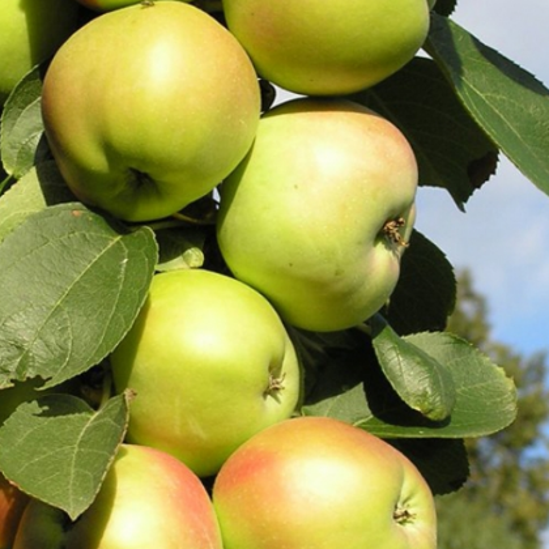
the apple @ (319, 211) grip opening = 72 mm.
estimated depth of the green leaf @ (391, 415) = 585 mm.
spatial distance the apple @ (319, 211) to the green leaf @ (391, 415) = 75 mm.
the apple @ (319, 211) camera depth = 557 mm.
